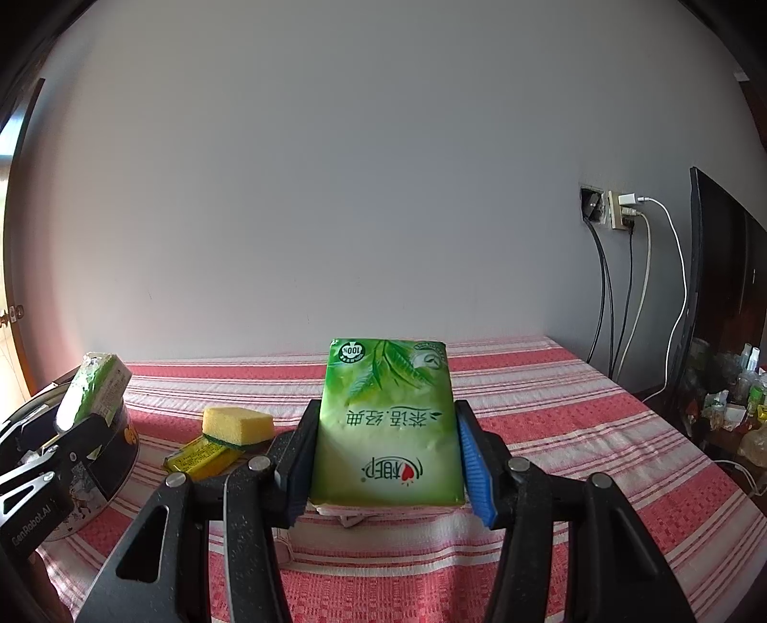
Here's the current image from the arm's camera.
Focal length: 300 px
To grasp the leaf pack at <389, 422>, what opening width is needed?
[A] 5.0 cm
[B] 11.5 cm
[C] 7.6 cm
[A] 5.0 cm
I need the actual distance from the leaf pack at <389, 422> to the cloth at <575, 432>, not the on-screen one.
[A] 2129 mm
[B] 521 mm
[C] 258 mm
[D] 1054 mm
[C] 258 mm
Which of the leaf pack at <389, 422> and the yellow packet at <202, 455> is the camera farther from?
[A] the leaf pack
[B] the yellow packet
[B] the yellow packet
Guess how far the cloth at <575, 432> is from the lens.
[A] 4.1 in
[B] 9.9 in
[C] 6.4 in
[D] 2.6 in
[B] 9.9 in
